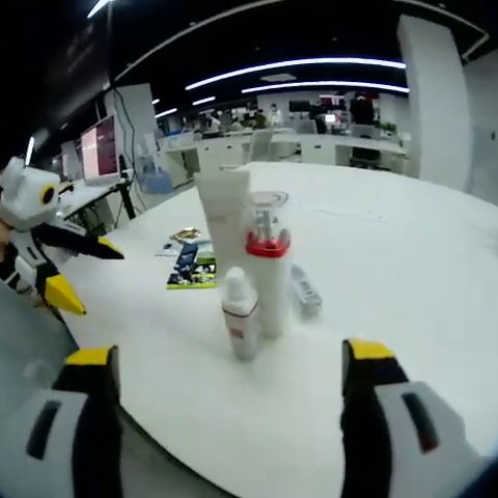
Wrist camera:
the small bottle located at (240, 296) measured width (centimetres): 3.0
the small bottle located at (240, 296) depth (centimetres): 17.8
